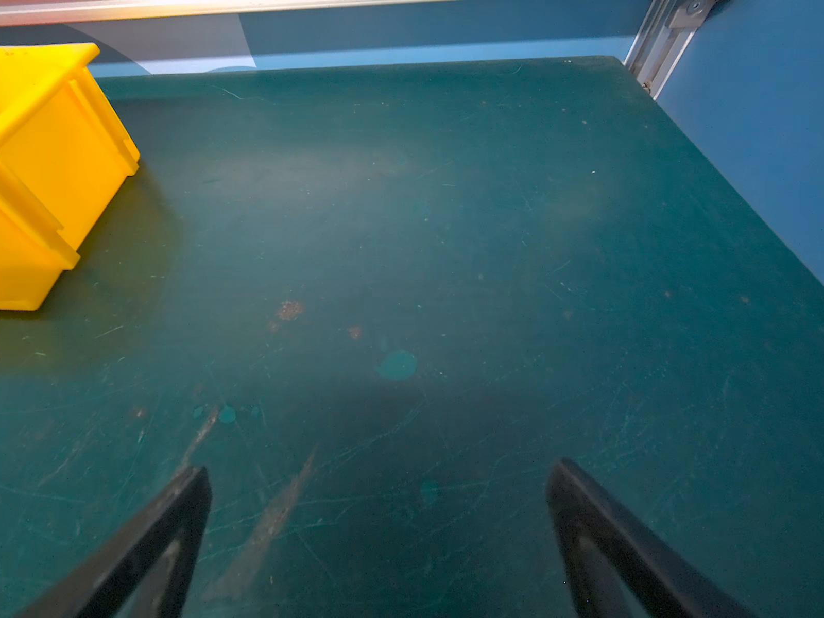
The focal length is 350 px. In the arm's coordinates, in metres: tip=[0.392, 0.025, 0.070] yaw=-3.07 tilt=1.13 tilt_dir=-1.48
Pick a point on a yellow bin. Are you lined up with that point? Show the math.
Yellow bin: at (5, 155)
Where the gripper would land if lowered vertically: (365, 518)
Error right in the picture ~ -0.189 m
Error up in the picture ~ 0.148 m
Picture right, in the arm's axes = (cos(yaw), sin(yaw)) = (cos(-3.07), sin(-3.07)) = (-0.997, -0.072)
Picture up, in the arm's axes = (-sin(yaw), cos(yaw)) = (0.072, -0.997)
Move = error right * picture right + error up * picture up = -0.189 * (-0.997, -0.072) + 0.148 * (0.072, -0.997) = (0.199, -0.134) m
New position = tip + move = (0.392, 0.025) + (0.199, -0.134) = (0.591, -0.109) m
Length of the move = sqrt(0.199**2 + (-0.134)**2) = 0.240 m
Lined up (within 0.02 m)? 0.240 >= 0.02, so no
